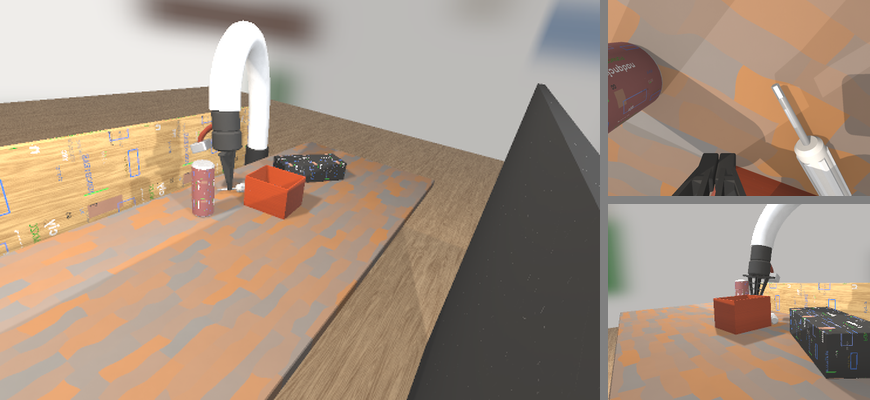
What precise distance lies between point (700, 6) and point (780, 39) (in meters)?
0.06

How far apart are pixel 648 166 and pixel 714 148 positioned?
81 mm

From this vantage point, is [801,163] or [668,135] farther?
[668,135]

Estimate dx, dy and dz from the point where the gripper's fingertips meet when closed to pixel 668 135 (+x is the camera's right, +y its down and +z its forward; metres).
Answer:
(-0.054, -0.005, 0.047)

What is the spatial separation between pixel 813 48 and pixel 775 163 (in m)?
0.11

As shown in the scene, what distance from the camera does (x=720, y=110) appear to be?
5.62 inches

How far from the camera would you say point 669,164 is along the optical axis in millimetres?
174

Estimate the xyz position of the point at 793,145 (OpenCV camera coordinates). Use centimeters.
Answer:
(4.8, 4.2, 14.8)

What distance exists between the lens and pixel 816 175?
128 millimetres

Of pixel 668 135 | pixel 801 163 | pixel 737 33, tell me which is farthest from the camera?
pixel 668 135

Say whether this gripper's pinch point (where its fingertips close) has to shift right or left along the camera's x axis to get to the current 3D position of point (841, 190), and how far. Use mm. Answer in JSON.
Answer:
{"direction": "right", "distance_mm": 95}

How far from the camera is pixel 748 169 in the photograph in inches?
6.49

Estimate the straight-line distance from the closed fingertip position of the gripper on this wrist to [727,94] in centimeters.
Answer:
5.0

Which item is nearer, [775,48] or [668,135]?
[775,48]

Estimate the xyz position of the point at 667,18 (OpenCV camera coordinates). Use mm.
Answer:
(-51, -57, 118)

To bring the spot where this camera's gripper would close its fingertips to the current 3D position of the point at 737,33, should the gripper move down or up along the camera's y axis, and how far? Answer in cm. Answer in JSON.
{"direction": "up", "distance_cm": 8.6}

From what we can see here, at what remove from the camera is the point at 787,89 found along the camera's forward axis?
128 mm

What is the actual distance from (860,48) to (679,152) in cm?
17.4

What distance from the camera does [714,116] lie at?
0.478 ft

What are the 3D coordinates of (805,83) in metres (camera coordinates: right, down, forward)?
(0.050, -0.011, 0.125)

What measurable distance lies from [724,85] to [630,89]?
0.06 metres

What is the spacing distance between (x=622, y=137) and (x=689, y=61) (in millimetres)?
111

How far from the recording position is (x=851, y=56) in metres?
0.11

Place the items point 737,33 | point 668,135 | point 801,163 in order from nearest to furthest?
1. point 737,33
2. point 801,163
3. point 668,135

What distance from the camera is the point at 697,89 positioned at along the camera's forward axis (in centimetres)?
13.7

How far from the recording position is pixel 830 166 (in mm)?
127
